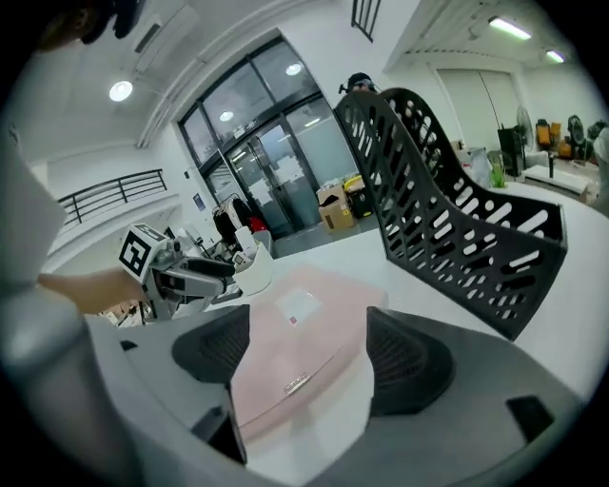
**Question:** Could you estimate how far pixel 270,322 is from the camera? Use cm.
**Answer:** Pixel 270,322 sits about 23.2cm away.

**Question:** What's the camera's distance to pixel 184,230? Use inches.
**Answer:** That's 135.5in.

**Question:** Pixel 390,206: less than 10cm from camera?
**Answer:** No

